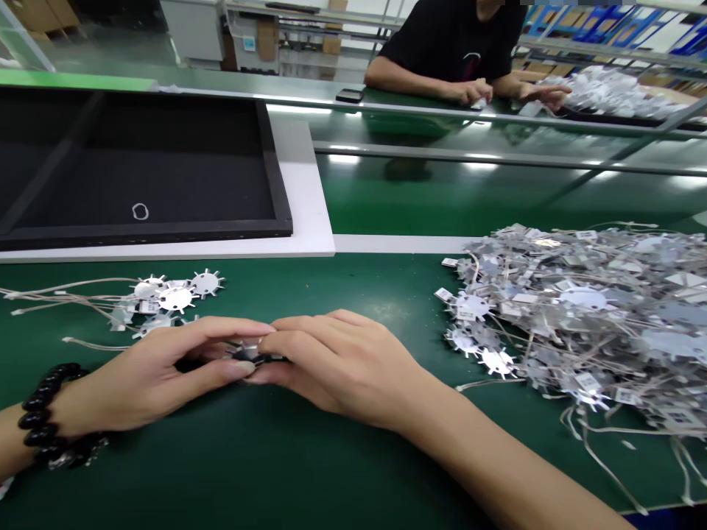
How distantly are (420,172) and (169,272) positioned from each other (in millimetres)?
1306

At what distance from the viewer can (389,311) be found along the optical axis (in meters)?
0.26

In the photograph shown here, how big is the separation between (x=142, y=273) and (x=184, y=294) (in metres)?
0.06

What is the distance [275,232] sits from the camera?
9.73 inches

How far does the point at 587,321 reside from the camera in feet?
0.83

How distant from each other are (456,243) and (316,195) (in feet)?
0.71

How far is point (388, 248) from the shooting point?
0.32 m

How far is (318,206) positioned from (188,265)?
0.19 m

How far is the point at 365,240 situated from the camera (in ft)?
1.05

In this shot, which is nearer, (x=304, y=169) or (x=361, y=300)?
(x=361, y=300)

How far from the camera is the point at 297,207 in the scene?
11.62 inches

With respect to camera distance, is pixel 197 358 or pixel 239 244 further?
pixel 239 244

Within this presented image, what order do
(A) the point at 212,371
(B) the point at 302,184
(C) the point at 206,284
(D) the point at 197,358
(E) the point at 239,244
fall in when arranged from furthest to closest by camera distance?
(B) the point at 302,184, (E) the point at 239,244, (C) the point at 206,284, (D) the point at 197,358, (A) the point at 212,371

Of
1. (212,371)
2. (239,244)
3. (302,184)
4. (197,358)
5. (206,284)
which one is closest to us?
(212,371)

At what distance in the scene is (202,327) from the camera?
12.2 cm

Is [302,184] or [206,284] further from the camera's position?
[302,184]

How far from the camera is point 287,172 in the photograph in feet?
1.07

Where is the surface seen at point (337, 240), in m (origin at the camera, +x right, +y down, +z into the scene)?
(-0.023, -0.043, 0.309)

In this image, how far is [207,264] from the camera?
9.17 inches

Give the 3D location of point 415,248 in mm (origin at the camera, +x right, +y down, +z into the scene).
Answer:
(80, -31, 332)

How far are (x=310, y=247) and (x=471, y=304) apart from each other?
0.638ft

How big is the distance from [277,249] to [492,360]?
266 millimetres

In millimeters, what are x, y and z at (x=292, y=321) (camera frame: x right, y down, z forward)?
(-42, 50, 150)
